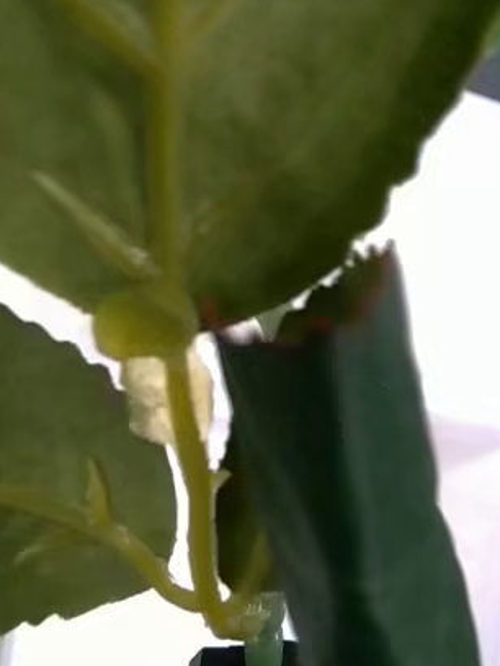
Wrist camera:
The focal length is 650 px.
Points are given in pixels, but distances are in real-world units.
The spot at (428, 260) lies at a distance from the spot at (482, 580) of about 0.215 metres.
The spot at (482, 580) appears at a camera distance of 0.372 metres.
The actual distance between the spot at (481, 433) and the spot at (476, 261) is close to 0.173 metres.
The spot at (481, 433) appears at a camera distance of 0.342 metres.
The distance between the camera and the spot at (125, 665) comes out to 0.369 metres.
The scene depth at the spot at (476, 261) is 0.472 metres.
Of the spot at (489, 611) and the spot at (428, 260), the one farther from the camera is the spot at (428, 260).
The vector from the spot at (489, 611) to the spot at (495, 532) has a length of 0.044 metres.
